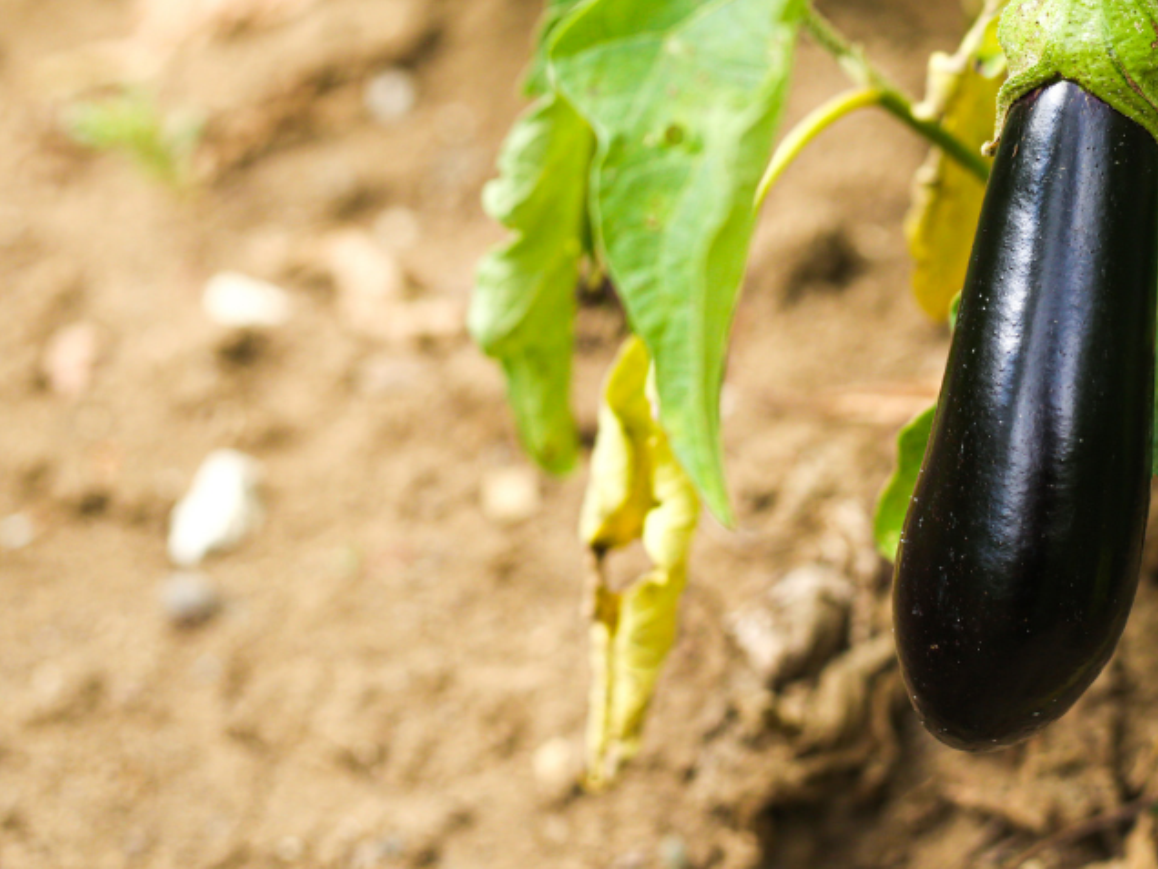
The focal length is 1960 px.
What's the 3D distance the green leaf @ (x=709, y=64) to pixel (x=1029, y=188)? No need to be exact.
76 millimetres
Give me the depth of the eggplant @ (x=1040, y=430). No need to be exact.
426 millimetres
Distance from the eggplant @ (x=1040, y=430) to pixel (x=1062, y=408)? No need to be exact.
7 millimetres
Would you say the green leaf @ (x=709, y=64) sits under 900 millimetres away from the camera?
yes
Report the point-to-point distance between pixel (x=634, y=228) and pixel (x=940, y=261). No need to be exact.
203 millimetres
